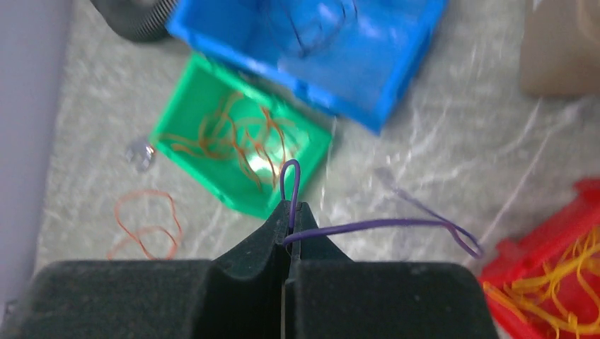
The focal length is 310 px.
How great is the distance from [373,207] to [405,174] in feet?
0.168

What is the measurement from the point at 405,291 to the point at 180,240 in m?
0.460

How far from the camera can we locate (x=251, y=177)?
0.400 metres

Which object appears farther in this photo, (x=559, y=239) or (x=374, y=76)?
(x=374, y=76)

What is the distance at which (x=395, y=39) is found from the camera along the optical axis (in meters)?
0.349

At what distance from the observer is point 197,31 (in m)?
0.339

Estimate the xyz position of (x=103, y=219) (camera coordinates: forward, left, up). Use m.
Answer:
(0.492, 0.326, -0.084)

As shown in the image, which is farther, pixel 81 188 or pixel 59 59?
pixel 59 59

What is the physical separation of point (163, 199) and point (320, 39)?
12.52 inches

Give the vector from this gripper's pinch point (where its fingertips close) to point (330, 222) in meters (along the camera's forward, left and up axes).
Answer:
(0.220, -0.035, -0.046)

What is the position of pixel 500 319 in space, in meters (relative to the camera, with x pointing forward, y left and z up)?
(0.274, -0.176, -0.137)

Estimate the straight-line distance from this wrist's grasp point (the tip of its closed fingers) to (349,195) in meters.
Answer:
0.221

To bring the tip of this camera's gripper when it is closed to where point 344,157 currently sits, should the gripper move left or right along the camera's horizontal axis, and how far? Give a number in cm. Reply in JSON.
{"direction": "right", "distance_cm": 5.3}

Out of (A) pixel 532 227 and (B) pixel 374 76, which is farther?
(B) pixel 374 76

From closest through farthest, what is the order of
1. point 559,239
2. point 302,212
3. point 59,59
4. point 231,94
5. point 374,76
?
point 302,212
point 559,239
point 374,76
point 231,94
point 59,59

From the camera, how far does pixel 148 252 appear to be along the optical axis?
45.9 cm

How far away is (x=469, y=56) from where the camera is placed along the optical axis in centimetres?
32.6

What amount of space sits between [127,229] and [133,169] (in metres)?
0.094

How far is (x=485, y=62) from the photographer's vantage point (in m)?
0.321

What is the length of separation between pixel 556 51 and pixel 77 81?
65.5 cm

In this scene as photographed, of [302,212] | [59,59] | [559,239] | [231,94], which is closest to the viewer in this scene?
[302,212]

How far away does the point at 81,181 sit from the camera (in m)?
0.513

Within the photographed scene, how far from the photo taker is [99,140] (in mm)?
502

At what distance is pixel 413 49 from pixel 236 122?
0.771 feet

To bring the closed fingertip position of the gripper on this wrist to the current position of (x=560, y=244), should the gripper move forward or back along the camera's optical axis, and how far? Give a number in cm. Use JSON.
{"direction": "forward", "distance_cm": 8.0}

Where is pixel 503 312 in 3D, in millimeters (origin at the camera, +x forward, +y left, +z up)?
(267, -174, -127)

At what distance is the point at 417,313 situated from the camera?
1.17 inches
